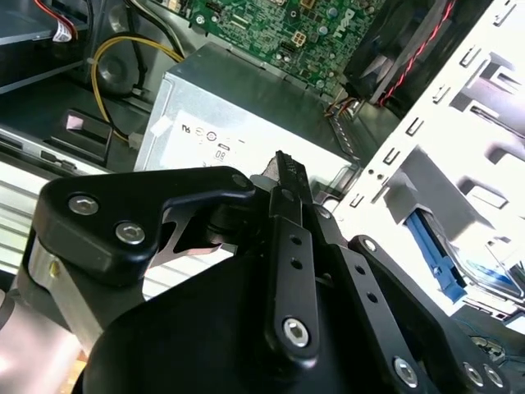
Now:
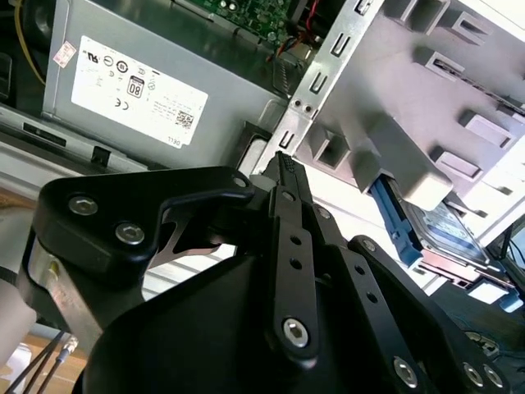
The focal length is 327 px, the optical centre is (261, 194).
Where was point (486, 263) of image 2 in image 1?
[522, 297]
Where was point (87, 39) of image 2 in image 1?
[183, 114]
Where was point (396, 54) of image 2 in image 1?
hidden
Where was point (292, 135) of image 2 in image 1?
[362, 196]
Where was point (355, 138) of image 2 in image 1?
hidden
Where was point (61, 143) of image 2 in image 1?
hidden
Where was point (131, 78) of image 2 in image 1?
[218, 145]
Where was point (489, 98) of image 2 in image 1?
[519, 138]
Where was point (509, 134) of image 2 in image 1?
out of view
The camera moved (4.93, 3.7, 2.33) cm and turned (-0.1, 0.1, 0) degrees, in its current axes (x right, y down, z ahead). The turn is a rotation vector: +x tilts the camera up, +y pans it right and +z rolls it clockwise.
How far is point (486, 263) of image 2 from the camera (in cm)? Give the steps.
Match in image 1: (522, 297)
Lens distortion: small
Corrected for the turn = (522, 297) rotated by (0.1, -0.1, 0) degrees = (521, 296)
Parallax in x = 521 - 486 = 35 px
Pixels from centre = 521 - 261 = 260 px
Depth = (focal length × move right - pixels from centre × move ahead) / parallax = (327 × 4.93 - 260 × 2.33) / 35 = (1612.11 - 605.8) / 35 = 1006.31 / 35 = 28.8 cm
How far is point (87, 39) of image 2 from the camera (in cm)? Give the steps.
Match in image 1: (183, 114)
Lens distortion: small
Corrected for the turn = (183, 114) rotated by (0.1, -0.1, 0) degrees = (182, 113)
Parallax in x = 182 - 87 = 95 px
Pixels from centre = 182 - 261 = -79 px
Depth = (focal length × move right - pixels from centre × move ahead) / parallax = (327 × 4.93 - (-79) × 2.33) / 95 = (1612.11 - (-184.07)) / 95 = 1796.18 / 95 = 18.9 cm
